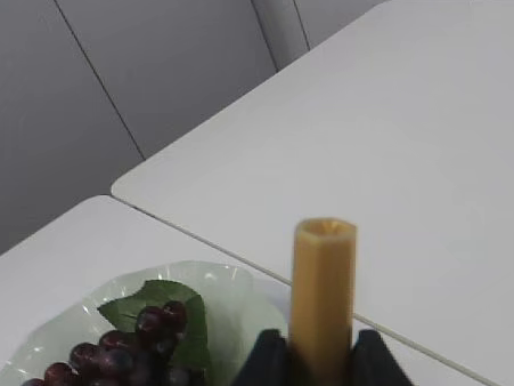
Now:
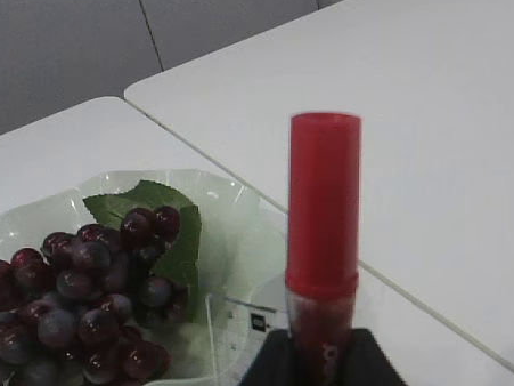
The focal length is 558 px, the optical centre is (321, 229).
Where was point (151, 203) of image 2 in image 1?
[158, 300]
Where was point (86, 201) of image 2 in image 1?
[100, 309]
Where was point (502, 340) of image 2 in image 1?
[486, 364]
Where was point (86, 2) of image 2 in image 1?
[59, 108]
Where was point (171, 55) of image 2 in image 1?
[147, 138]
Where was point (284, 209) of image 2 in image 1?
[279, 278]
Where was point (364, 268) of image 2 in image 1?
[356, 320]
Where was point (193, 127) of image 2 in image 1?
[181, 212]
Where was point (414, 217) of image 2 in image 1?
[393, 263]
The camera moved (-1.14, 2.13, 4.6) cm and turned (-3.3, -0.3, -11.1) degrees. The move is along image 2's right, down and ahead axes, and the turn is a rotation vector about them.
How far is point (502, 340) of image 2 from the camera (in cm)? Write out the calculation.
Same point in image 1: (486, 364)
Lens distortion: small
Without the rotation = (486, 364) rotated by (3.3, 0.3, 11.1) degrees = (461, 360)
Shift in x = 461 − 502 = -41 px
Pixels from centre = 461 − 321 = 140 px
Depth = (focal length × move right − pixels from centre × move ahead) / shift = (558 × (-1.14) − 140 × 4.6) / (-41) = (-636.12 − 644) / (-41) = -1280.12 / (-41) = 31.2 cm
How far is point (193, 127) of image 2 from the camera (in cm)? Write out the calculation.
Same point in image 1: (181, 212)
Lens distortion: small
Without the rotation = (181, 212) rotated by (3.3, 0.3, 11.1) degrees = (192, 153)
Shift in y = 153 − 127 = 26 px
Pixels from centre = 153 − 229 = -76 px
Depth = (focal length × move down − pixels from centre × move ahead) / shift = (558 × 2.13 − (-76) × 4.6) / 26 = (1188.54 − (-349.6)) / 26 = 1538.14 / 26 = 59.2 cm
